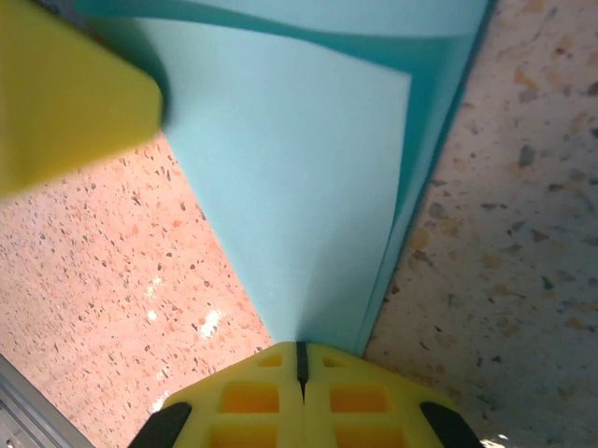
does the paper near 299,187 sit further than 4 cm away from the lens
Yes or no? Yes
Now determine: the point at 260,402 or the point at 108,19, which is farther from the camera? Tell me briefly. The point at 108,19 is the more distant one.
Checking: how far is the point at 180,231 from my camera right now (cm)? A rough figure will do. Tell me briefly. Looks like 10 cm.
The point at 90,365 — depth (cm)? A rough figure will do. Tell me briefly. It's about 18 cm away.
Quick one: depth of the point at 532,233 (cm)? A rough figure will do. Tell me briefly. 6 cm, roughly.
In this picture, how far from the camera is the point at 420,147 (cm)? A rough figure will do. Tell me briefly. 6 cm, roughly.
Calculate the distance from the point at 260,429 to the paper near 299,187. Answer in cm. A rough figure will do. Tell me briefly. It's about 5 cm.
